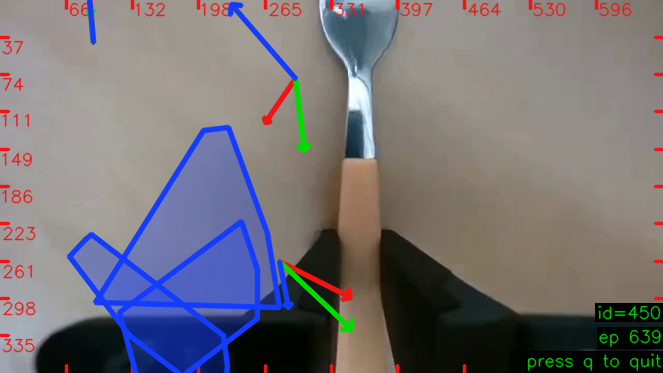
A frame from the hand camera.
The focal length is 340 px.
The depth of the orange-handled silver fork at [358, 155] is 99 millimeters.
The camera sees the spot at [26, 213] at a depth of 107 millimeters.
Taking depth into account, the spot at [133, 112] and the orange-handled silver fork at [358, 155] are 71 millimeters apart.
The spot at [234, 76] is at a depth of 102 millimeters.
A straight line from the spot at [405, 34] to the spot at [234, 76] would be 53 millimeters long.
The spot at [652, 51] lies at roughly 101 millimeters from the camera.
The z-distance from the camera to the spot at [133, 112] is 103 millimeters.
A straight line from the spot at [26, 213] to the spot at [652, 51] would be 203 millimeters long.
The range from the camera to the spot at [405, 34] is 100 millimeters.
